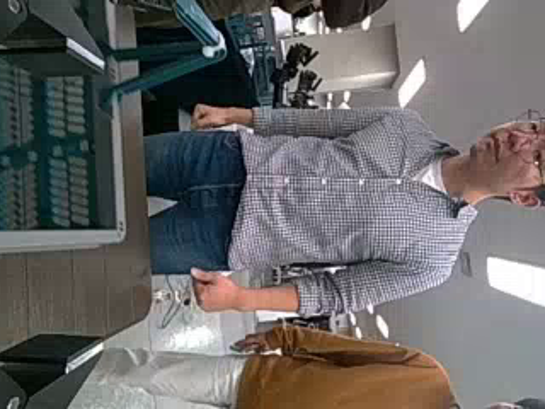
<question>The crate at (x=46, y=145) and the spot at pixel (x=344, y=292): distance (centimetres)? A rough figure will do. Leave out the unit.</question>
<answer>70</answer>
<question>Nearer to camera: the spot at pixel (x=50, y=96), or the spot at pixel (x=310, y=208)?</question>
<answer>spot at pixel (x=50, y=96)</answer>
<question>What is the depth value of the crate at (x=46, y=145) (centimetres)? A rough figure will do. Leave out the unit.</question>
<answer>38</answer>
<question>In this picture, how far from the camera is the spot at pixel (x=503, y=172) (centimetres)? A rough figure will do. Leave out the unit.</question>
<answer>77</answer>
<question>What depth does the camera see the spot at pixel (x=356, y=237) at (centimetres)? A rough figure will do. Leave out the unit.</question>
<answer>87</answer>
